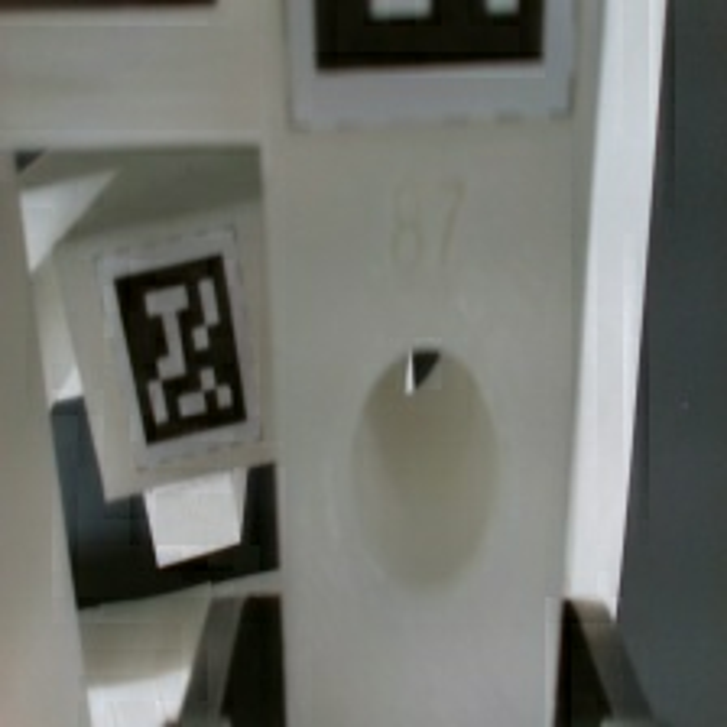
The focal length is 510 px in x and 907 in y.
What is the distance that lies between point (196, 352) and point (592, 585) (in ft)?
0.552

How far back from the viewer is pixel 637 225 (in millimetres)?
168

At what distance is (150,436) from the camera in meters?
0.096

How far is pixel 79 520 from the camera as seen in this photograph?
0.219 meters

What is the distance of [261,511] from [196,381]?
0.127m

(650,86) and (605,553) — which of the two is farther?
(605,553)

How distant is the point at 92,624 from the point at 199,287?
0.152m

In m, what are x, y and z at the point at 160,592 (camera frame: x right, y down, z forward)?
(-0.087, 0.055, 0.214)

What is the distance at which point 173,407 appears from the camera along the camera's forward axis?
9.5cm

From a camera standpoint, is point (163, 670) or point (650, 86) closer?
point (650, 86)

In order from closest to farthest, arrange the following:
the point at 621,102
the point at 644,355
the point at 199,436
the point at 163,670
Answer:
the point at 199,436 → the point at 621,102 → the point at 163,670 → the point at 644,355

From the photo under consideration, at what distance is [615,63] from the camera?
0.508ft

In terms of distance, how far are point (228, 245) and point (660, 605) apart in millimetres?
241

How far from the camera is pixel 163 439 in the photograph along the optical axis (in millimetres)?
96

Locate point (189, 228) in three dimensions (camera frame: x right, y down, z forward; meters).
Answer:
(-0.031, -0.012, 0.088)

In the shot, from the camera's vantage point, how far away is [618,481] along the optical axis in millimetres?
192

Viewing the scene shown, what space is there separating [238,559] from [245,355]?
0.428ft

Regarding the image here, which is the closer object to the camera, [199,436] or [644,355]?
[199,436]

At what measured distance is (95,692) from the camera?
19.0cm

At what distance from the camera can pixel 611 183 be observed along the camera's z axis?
0.528ft

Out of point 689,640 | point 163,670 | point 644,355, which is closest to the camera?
point 163,670

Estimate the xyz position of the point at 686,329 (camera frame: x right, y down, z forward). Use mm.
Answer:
(132, -7, 213)

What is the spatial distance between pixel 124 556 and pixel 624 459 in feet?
0.673
